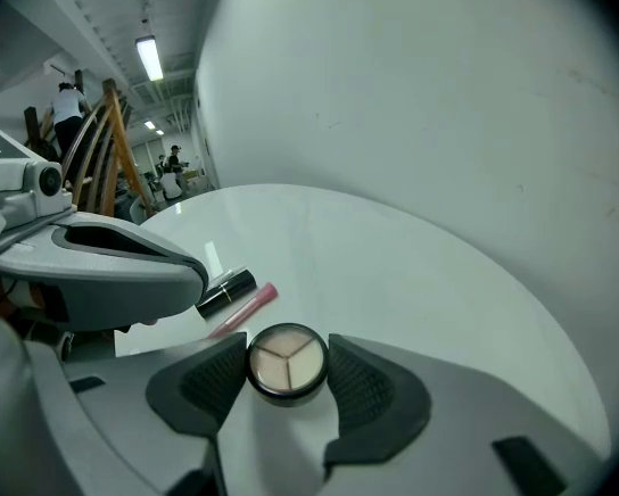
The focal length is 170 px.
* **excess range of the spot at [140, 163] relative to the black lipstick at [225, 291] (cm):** 267
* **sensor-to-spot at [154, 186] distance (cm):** 305
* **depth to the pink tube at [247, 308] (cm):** 17
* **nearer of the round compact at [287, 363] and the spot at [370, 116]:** round compact at [287, 363]
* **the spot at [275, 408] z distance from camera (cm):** 10
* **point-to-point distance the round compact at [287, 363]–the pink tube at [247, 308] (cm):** 11
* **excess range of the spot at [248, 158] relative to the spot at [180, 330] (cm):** 86
